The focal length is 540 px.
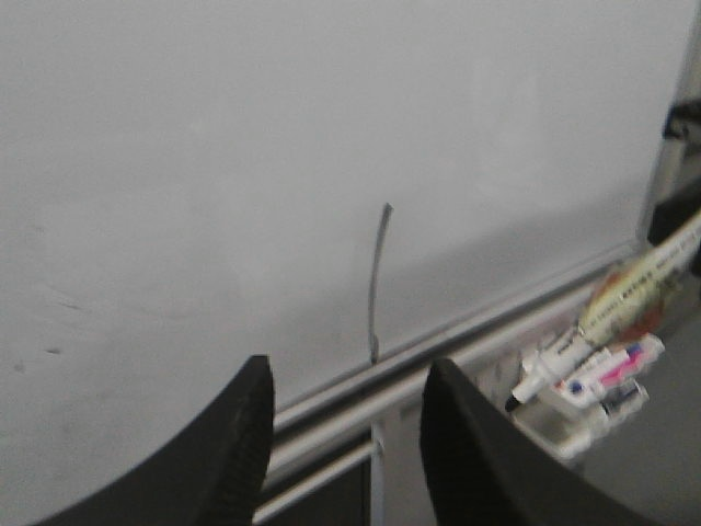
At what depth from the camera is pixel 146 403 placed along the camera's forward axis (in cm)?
34.0

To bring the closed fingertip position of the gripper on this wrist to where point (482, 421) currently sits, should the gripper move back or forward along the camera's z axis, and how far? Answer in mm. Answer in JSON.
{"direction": "back", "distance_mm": 29}

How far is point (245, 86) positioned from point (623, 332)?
23.2cm

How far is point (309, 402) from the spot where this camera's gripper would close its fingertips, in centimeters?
33.0

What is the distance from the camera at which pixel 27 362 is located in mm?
289

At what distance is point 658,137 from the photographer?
66.6cm

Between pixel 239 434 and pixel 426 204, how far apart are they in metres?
0.375

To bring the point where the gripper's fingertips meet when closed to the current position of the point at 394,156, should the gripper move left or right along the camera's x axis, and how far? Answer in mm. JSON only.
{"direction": "right", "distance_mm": 33}

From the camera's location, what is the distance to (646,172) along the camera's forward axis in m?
0.680

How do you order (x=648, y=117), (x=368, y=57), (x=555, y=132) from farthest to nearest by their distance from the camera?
1. (x=648, y=117)
2. (x=555, y=132)
3. (x=368, y=57)

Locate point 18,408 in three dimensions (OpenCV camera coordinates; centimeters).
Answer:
(-17.9, 9.0, 29.3)

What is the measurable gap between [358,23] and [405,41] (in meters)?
0.043

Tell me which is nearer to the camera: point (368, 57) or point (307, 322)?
point (368, 57)

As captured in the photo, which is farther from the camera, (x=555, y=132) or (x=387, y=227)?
(x=555, y=132)

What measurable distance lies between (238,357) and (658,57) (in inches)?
21.69

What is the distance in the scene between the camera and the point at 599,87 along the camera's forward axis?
54.7 centimetres

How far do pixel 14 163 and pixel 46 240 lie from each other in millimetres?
41

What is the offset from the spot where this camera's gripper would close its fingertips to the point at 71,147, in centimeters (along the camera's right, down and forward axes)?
(-13.8, -7.9, 15.3)

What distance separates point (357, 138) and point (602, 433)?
543 millimetres

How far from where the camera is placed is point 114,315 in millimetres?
309

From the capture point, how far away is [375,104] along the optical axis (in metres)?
0.375

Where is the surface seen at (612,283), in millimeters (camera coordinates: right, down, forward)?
(102, 17, 213)

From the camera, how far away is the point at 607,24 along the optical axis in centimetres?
51.9

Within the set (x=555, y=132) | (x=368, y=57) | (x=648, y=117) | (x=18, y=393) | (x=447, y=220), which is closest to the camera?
(x=18, y=393)

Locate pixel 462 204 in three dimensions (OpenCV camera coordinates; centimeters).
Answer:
(9.8, -3.2, 47.3)

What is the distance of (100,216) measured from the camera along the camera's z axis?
28.7 cm

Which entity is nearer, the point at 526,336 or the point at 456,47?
the point at 456,47
